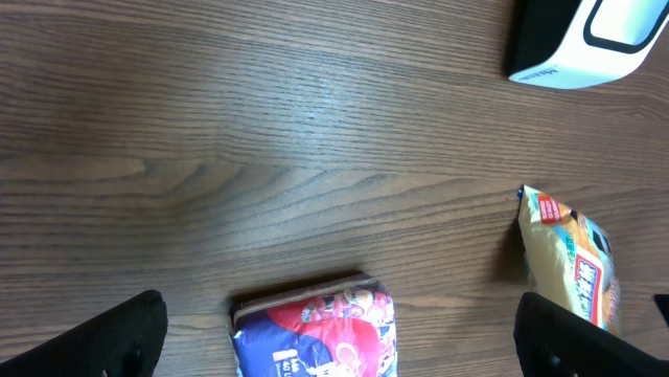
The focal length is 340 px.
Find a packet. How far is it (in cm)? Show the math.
Location: (317, 330)
Endpoints: (232, 326), (394, 326)
Apparent size = 394 - 232 = 162 px
True size ≈ 12.1 cm
Distance from the camera = focal length × true size / apparent size = 340 × 12.1 / 162 = 25.4 cm
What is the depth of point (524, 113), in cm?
32.5
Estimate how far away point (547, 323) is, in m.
0.081
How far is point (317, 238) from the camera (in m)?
0.288
